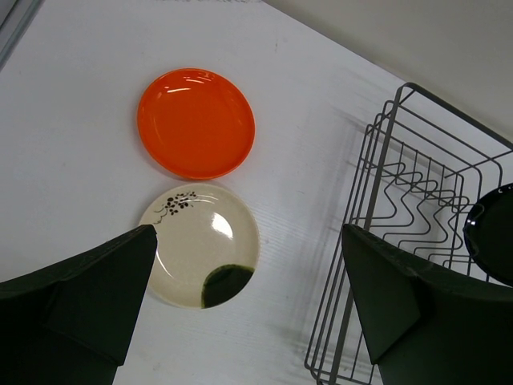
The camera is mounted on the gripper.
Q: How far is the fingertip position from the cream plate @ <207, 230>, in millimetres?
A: The gap is 256 millimetres.
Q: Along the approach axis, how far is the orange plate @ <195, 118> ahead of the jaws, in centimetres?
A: Approximately 26.3 centimetres.
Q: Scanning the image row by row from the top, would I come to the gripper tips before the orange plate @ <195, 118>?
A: No.
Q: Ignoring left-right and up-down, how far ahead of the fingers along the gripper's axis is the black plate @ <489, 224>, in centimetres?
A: Estimated 15.9 centimetres.
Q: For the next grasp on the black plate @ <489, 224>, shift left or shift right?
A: I'm going with right.
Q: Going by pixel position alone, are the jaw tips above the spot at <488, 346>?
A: Yes.
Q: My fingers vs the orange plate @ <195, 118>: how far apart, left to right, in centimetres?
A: 7.7 centimetres to the left, more or less.
